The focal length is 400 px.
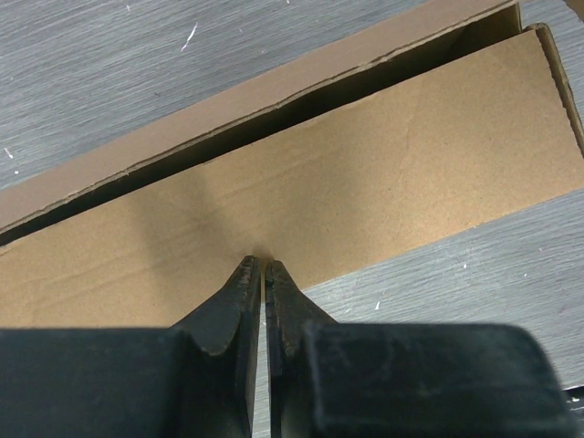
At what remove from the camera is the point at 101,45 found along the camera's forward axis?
12.41 inches

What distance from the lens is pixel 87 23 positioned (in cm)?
31.3

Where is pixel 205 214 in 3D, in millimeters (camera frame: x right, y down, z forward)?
(-33, -2, 151)

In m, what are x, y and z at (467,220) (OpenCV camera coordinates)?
(0.065, 0.001, 0.150)

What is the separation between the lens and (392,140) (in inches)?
5.77

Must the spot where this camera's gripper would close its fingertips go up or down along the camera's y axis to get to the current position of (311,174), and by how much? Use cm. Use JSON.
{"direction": "up", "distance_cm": 3.5}

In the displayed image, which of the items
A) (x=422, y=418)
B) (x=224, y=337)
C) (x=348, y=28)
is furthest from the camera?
(x=348, y=28)

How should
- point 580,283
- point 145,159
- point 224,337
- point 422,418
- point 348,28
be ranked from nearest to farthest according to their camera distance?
point 422,418 → point 224,337 → point 145,159 → point 348,28 → point 580,283

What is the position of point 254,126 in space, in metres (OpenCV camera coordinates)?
(-0.015, -0.036, 0.152)

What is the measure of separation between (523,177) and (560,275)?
0.239 meters

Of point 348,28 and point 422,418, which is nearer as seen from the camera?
point 422,418

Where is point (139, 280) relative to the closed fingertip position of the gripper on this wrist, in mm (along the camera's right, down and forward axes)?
(-49, 6, 5)

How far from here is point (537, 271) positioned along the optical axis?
1.098 feet

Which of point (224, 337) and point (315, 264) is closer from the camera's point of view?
point (224, 337)

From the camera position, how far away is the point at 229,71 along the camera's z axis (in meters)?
0.318

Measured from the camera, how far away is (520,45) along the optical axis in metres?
0.143

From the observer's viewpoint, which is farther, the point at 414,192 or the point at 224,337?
the point at 414,192

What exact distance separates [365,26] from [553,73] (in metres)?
0.200

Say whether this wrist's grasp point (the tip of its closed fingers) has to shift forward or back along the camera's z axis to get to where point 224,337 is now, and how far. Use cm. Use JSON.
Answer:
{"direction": "back", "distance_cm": 7.4}

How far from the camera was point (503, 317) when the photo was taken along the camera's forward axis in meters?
0.339

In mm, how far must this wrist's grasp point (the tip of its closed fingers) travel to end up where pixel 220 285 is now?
19

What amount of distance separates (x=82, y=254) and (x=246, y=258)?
0.068 m

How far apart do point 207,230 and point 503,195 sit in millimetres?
111

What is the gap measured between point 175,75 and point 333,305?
0.764ft

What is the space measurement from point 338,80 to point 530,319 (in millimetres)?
298

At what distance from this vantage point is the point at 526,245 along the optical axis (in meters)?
0.332

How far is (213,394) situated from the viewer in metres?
0.050
